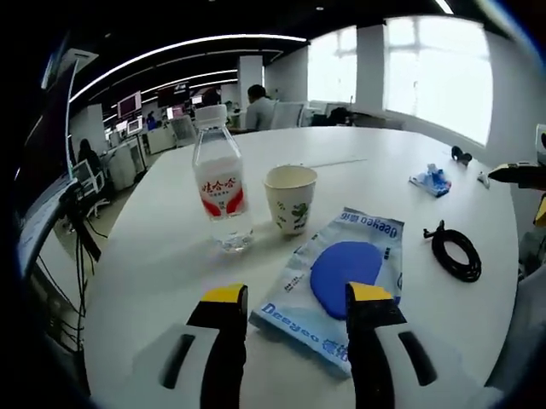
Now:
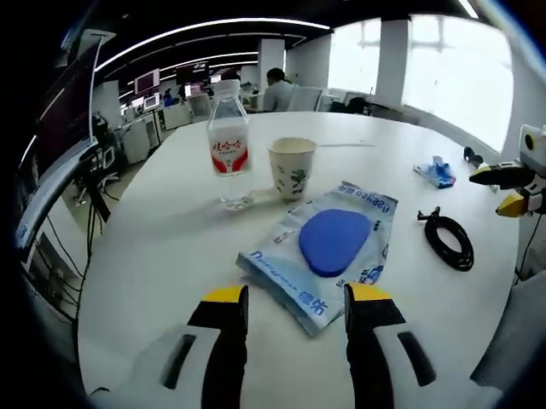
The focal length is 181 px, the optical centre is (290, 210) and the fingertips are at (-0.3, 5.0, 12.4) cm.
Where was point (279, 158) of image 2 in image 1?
[278, 194]
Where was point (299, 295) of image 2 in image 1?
[323, 345]
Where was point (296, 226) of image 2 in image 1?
[305, 267]
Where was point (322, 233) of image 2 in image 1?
[333, 272]
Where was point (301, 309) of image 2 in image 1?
[328, 360]
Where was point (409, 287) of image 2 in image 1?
[425, 310]
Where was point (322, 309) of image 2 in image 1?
[346, 354]
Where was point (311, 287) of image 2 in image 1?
[333, 334]
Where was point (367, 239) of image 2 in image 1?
[380, 271]
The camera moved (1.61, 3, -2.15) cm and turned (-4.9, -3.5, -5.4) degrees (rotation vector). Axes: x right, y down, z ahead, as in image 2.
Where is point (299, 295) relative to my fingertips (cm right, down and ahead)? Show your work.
In image 1: (323, 345)
Lens distortion: too large to triangulate
Estimated depth ≈ 14.9 cm
Right of the camera ≈ 0.8 cm
Down from the camera ≈ 7.6 cm
From the fingertips = (right, down, depth) - fingertips = (0.8, 7.6, 14.9) - (-0.3, 5.0, 12.4) = (1.1, 2.6, 2.5) cm
If I closed now, would that point be between the fingertips? no
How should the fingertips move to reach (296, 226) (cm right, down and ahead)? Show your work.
In image 1: (305, 267)
Lens distortion: too large to triangulate
Estimated depth ≈ 22.4 cm
Right of the camera = (x - centre x) * depth / focal length = (296 - 290) * 22.4 / 181 = 0.7 cm
Down from the camera = (y - centre y) * depth / focal length = (226 - 210) * 22.4 / 181 = 2.0 cm
From the fingertips = (right, down, depth) - fingertips = (0.7, 2.0, 22.4) - (-0.3, 5.0, 12.4) = (1.0, -3.0, 10.0) cm
If I closed now, would that point be between the fingertips? no
